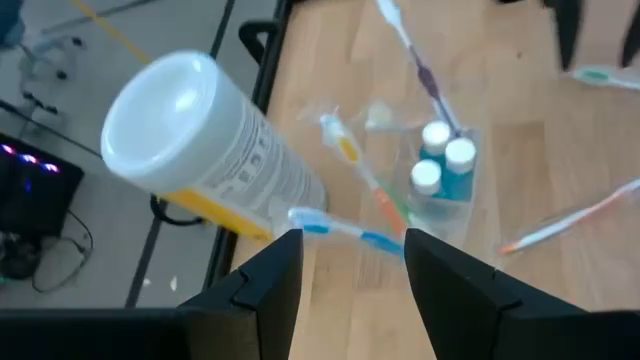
**If the white cylinder at [194, 145] tows the white cap at [461, 148] behind it, which way is the pair heading in the image, right or left?**
Left.

**From the camera's viewpoint, should the white cylinder at [194, 145] be moved right or left to close the sideways gap to the white cap at [461, 148]?**
Right.

